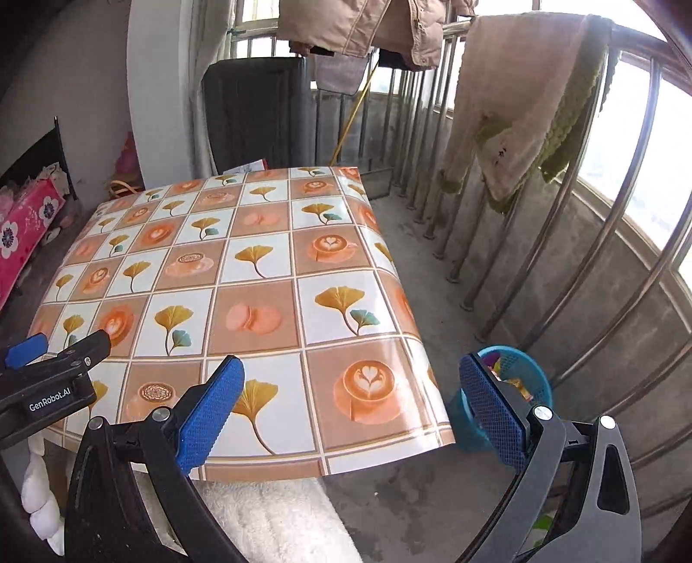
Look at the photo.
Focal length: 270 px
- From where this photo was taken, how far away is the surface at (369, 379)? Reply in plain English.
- Depth: 9.3 inches.
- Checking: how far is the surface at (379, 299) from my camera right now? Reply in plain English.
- About 12.2 inches from the camera.
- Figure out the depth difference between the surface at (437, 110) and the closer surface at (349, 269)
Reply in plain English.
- About 26.5 inches.
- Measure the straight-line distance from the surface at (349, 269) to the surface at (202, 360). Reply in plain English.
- Roughly 8.2 inches.
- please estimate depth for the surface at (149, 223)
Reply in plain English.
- That's 15.7 inches.
